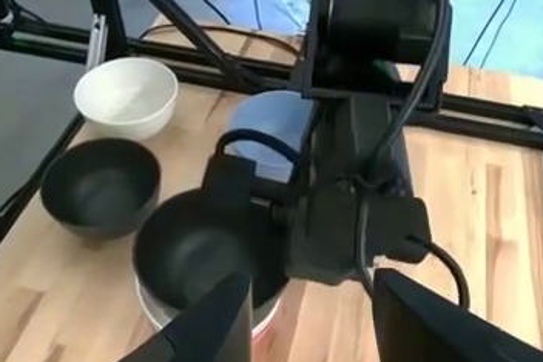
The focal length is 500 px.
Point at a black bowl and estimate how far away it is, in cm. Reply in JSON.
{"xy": [99, 193], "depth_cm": 68.6}
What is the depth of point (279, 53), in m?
0.937
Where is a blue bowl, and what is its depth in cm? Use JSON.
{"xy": [273, 111], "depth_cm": 76.3}
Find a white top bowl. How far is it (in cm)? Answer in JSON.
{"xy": [127, 90], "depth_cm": 79.9}
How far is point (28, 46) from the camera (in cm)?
92.4
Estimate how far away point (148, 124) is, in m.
0.720
